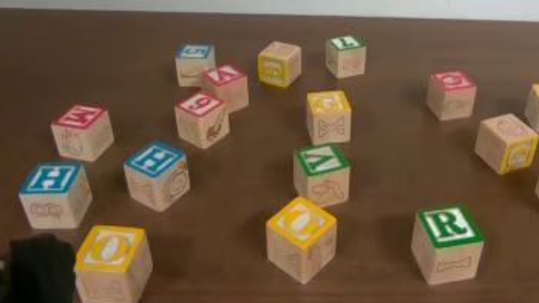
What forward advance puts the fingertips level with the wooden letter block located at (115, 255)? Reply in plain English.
The forward offset of the wooden letter block located at (115, 255) from the gripper's fingertips along the approach axis is 129 millimeters.
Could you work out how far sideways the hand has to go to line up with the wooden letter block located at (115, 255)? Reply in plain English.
The side offset from the fingertips to the wooden letter block located at (115, 255) works out to 109 millimeters to the left.
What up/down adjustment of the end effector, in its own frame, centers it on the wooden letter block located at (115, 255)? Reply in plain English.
The TCP, moving up or down in gripper coordinates to center on the wooden letter block located at (115, 255), needs to go 130 millimeters down.
